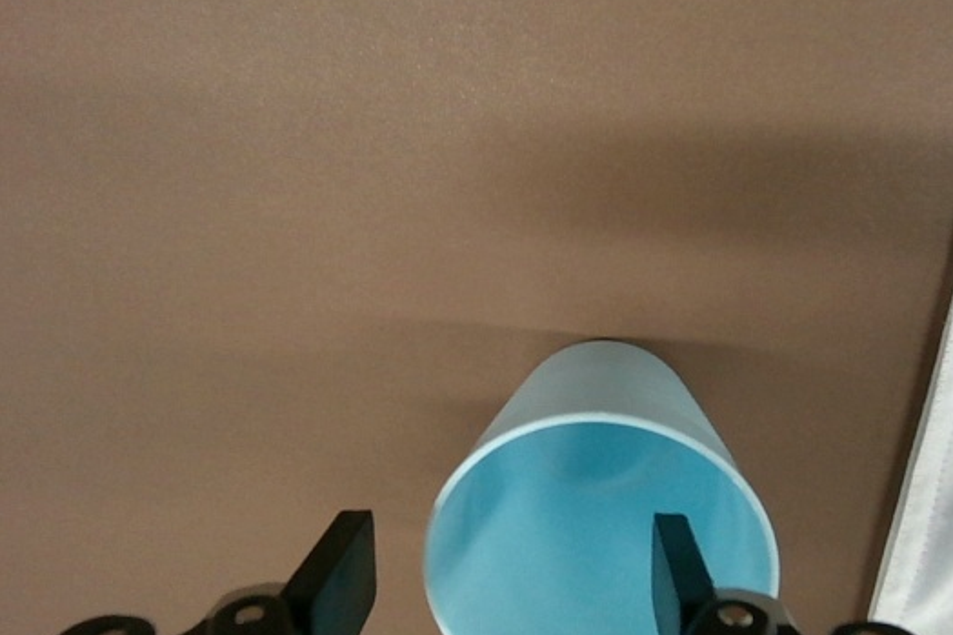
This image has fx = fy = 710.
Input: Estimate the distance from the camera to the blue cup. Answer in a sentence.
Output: The range from the camera to the blue cup is 0.234 m.
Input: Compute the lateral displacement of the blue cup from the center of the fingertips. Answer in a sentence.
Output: The left/right displacement of the blue cup relative to the tool tip is 0.027 m right.
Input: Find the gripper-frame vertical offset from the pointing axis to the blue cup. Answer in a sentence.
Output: In the wrist camera image, the vertical offset of the blue cup from the gripper's pointing line is 0.010 m up.
